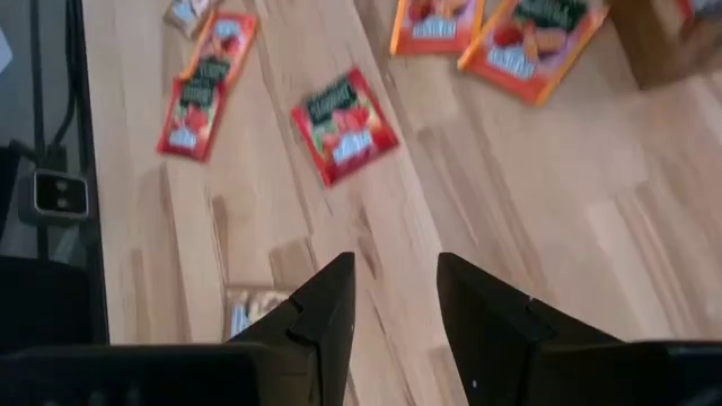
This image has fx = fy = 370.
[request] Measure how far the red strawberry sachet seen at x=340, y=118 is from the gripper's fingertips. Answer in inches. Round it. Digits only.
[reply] 8
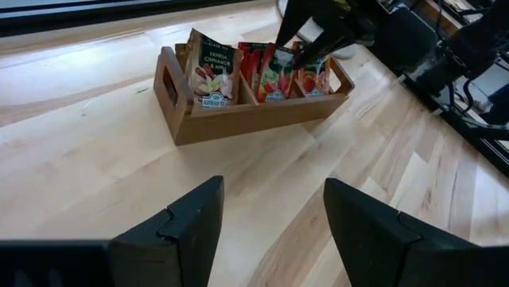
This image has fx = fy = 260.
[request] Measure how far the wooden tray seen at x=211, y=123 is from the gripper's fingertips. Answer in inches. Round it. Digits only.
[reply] 6
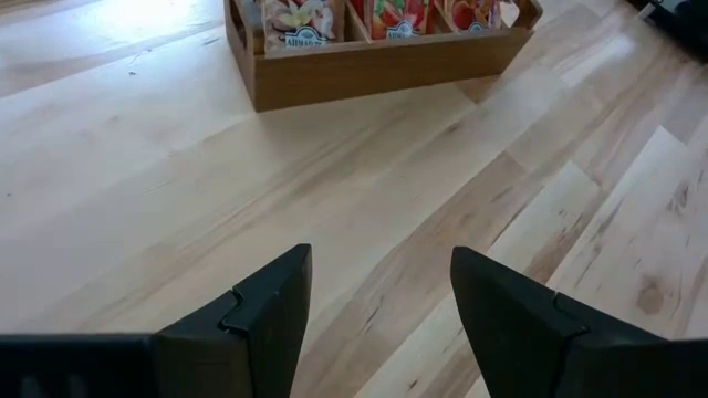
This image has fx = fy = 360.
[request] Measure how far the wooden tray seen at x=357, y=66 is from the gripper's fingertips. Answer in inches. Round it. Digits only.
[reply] 7
